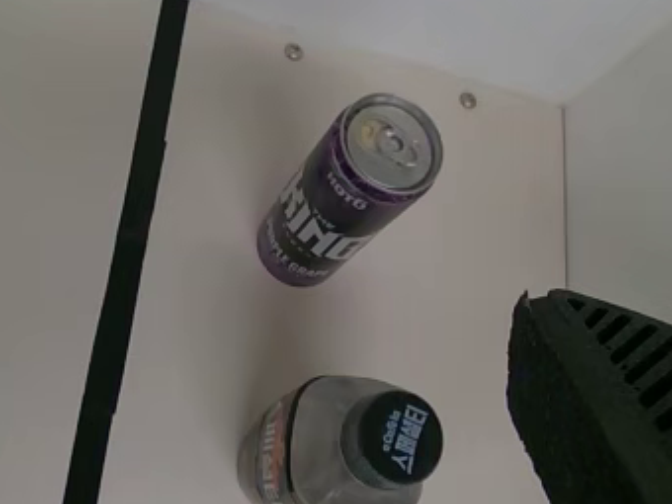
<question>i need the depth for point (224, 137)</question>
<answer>521 mm</answer>
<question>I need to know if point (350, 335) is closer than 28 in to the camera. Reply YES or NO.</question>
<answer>YES</answer>
